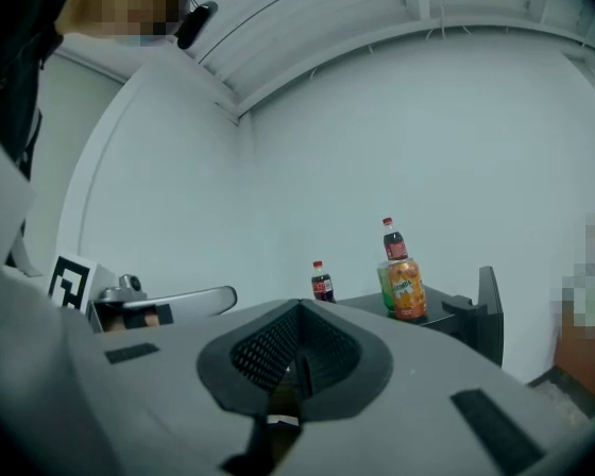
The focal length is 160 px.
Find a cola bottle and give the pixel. (x=321, y=283)
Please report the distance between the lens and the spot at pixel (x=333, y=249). 87.6cm
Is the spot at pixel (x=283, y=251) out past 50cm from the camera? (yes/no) yes
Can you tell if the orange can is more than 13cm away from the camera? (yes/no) yes
